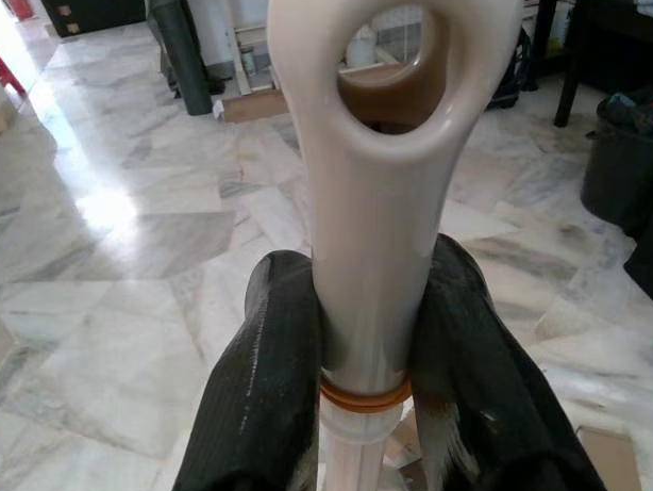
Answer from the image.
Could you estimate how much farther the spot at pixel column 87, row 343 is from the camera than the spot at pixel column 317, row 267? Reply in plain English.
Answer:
In this image, the spot at pixel column 87, row 343 is behind the spot at pixel column 317, row 267 by roughly 101.0 centimeters.
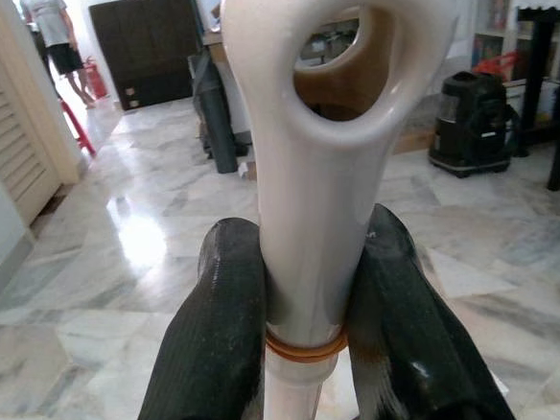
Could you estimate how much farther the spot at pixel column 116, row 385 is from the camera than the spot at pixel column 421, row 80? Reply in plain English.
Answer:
In this image, the spot at pixel column 116, row 385 is behind the spot at pixel column 421, row 80 by roughly 101.2 centimeters.
